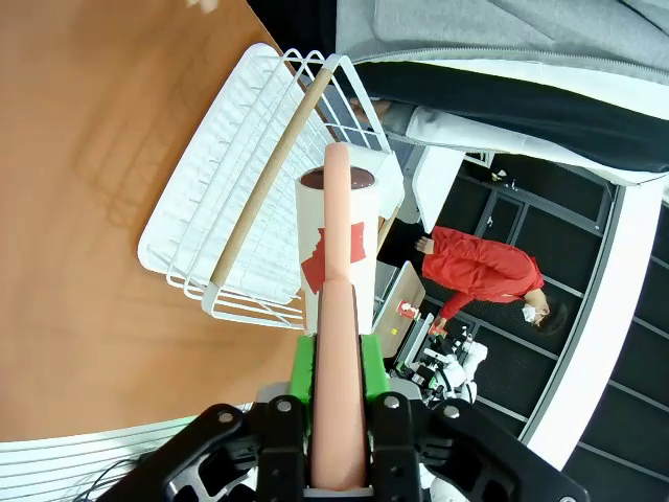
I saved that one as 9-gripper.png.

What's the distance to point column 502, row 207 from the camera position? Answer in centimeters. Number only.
480

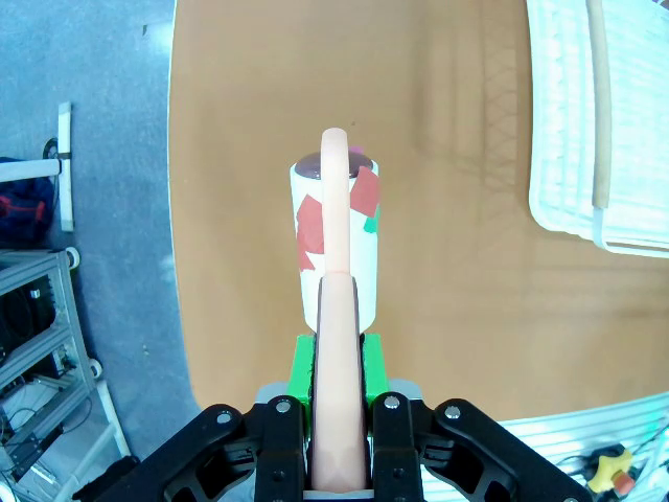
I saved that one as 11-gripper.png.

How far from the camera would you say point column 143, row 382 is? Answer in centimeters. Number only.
131

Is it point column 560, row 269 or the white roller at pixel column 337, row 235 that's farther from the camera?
point column 560, row 269

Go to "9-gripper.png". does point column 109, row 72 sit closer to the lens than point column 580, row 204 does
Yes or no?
Yes.

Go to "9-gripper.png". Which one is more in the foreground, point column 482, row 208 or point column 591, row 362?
point column 591, row 362

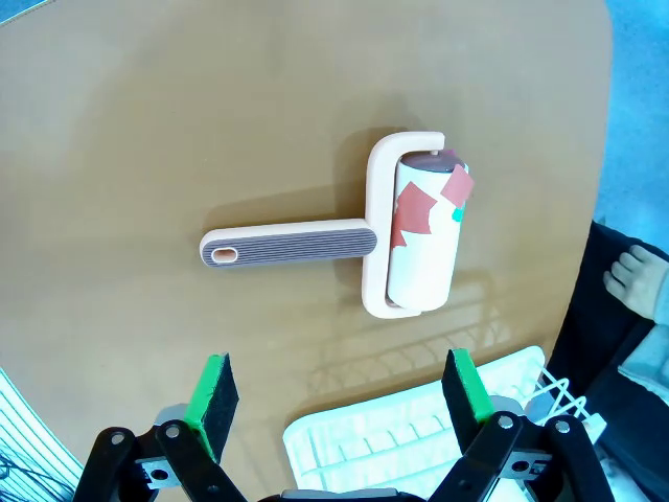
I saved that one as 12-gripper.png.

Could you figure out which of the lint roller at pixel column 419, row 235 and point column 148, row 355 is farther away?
point column 148, row 355

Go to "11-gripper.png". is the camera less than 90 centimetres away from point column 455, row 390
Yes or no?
Yes.

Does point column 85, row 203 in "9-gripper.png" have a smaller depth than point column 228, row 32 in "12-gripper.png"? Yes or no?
No.

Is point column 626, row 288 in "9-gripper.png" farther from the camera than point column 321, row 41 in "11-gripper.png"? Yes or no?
Yes.

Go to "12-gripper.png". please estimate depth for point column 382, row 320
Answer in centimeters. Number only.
31

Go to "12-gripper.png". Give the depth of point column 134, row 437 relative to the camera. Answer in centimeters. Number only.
9

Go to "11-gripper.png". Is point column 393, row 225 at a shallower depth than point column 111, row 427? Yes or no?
Yes.

